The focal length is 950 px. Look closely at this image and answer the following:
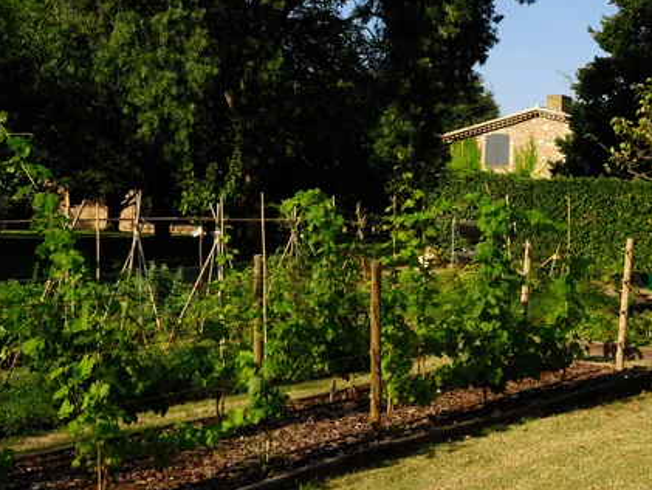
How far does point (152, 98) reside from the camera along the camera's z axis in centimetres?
1977

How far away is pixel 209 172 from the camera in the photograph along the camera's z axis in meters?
22.0

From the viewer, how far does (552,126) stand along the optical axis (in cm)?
4387

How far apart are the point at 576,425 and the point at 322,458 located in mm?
2508

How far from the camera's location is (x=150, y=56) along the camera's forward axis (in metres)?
19.6

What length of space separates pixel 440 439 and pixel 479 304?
1.33 meters

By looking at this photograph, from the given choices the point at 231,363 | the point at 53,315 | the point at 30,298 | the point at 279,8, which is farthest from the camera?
the point at 279,8

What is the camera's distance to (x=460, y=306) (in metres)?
8.55

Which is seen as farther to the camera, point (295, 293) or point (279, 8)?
point (279, 8)

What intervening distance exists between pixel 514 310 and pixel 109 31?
1515 cm

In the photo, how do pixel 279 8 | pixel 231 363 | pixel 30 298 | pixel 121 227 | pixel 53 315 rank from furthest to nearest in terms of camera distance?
pixel 121 227 > pixel 279 8 > pixel 30 298 > pixel 231 363 > pixel 53 315

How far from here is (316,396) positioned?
889 centimetres

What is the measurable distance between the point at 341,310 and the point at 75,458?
267 cm

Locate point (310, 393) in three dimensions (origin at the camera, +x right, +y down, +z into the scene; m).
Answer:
(-0.15, 1.45, 9.28)

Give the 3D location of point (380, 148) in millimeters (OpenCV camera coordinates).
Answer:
(1243, -2218, 21592)

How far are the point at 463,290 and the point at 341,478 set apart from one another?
2.87m

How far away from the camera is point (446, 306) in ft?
28.3

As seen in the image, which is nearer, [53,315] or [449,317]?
[53,315]

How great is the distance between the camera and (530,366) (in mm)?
8768

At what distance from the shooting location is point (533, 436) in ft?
25.5

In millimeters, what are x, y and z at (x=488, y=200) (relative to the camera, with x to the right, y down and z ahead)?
(1503, -408, 8679)

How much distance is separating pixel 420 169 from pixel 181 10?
23.4 ft
